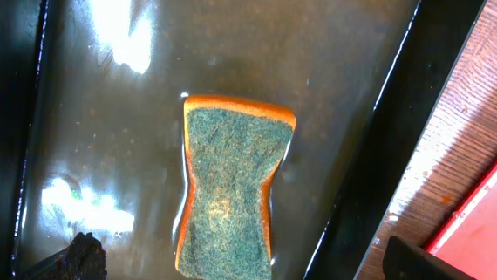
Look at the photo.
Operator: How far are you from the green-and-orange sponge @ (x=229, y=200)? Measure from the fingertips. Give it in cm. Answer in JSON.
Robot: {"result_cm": 4.5}
